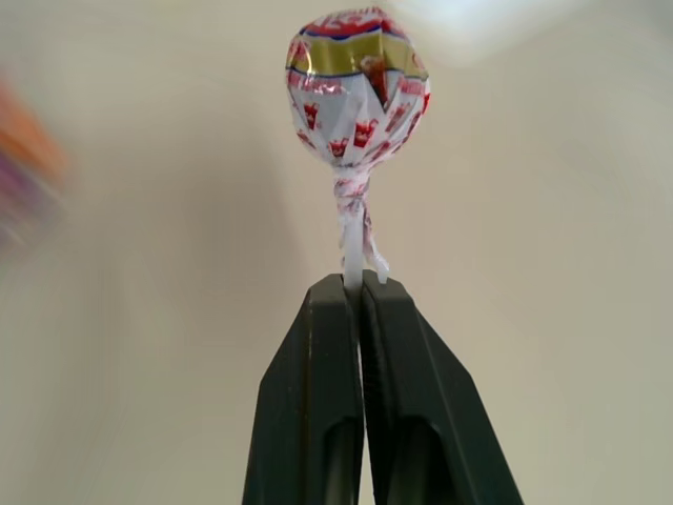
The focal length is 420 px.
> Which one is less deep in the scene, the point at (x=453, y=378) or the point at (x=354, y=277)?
The point at (x=453, y=378).
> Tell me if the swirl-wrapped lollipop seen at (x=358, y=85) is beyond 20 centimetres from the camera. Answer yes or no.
No.
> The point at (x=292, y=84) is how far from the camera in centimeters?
8.9 centimetres.
